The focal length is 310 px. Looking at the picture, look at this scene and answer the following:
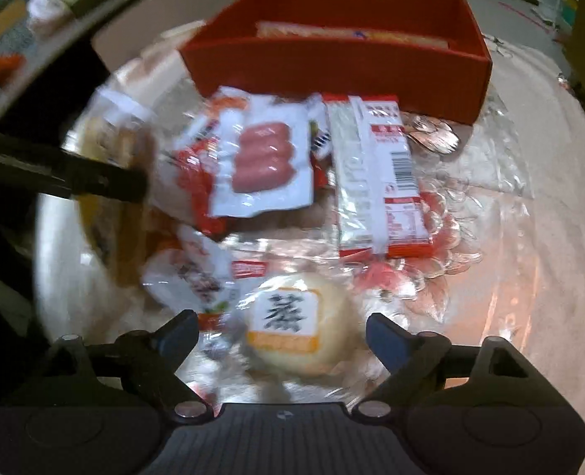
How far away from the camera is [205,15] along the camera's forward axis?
510mm

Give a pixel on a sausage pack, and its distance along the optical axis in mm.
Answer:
(264,160), 200 mm

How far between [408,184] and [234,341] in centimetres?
15.5

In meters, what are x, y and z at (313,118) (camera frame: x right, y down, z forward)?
(0.017, -0.090, 0.225)

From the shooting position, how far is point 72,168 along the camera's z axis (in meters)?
0.113

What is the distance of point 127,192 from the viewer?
15.3 centimetres

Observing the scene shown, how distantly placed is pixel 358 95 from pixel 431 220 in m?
0.129

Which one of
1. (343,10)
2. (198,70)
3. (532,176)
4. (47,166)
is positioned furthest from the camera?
(343,10)

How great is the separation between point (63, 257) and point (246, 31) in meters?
0.345

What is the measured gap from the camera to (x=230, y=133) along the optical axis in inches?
8.71

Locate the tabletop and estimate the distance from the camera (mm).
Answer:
(535, 214), 183 mm

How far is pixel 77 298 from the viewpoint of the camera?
22.7 centimetres

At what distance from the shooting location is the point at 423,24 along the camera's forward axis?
29.9 centimetres

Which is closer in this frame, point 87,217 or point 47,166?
point 47,166

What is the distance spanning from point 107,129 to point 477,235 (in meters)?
0.252

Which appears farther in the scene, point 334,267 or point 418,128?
point 418,128

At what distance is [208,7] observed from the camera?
19.96 inches

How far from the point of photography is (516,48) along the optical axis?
0.288 m

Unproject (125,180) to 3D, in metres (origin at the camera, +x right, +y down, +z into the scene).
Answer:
(-0.090, -0.031, 0.149)

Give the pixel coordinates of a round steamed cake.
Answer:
(298, 326)
